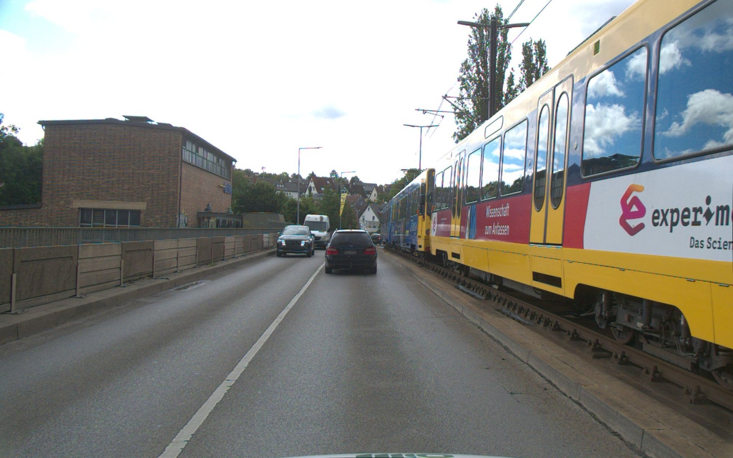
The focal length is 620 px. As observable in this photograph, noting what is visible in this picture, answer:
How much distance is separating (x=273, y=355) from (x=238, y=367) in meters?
0.76

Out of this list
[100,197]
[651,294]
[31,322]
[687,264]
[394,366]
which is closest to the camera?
[687,264]

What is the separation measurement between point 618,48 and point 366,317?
628cm

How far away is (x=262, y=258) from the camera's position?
30385 millimetres

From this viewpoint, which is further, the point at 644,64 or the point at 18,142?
the point at 18,142

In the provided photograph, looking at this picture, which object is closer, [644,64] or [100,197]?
[644,64]

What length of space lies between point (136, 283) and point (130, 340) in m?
6.00

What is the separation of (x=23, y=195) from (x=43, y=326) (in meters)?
76.1

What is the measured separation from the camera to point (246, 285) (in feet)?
55.2

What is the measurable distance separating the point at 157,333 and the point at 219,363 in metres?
2.41

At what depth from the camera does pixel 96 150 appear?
50.0 meters

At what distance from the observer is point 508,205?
1049 centimetres

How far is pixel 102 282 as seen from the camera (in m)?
12.1

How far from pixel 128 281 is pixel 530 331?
29.7 ft

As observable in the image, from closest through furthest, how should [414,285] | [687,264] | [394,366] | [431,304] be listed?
[687,264] < [394,366] < [431,304] < [414,285]

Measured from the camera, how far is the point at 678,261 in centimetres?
496

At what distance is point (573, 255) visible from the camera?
732 cm

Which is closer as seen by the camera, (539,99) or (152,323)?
(539,99)

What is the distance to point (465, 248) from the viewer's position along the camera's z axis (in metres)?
14.3

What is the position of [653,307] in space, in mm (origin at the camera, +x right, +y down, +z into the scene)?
(2784, 772, 6119)

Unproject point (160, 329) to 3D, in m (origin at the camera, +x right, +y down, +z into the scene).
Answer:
(-3.29, 1.54, 9.55)

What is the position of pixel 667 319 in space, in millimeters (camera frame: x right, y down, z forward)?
(2592, 790, 5424)

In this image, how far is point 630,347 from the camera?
695cm
